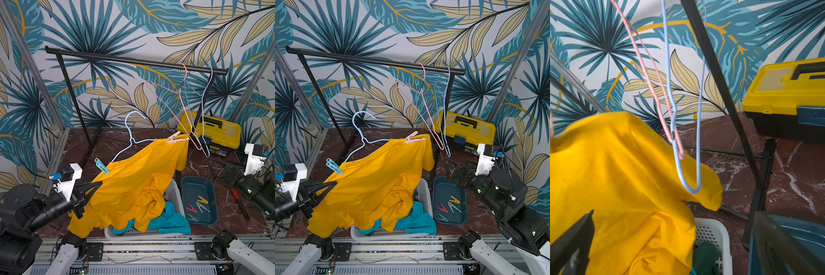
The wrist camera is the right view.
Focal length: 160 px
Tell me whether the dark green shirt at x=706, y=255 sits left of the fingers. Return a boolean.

false

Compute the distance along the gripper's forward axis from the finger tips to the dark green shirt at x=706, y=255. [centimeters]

about 15.8 centimeters

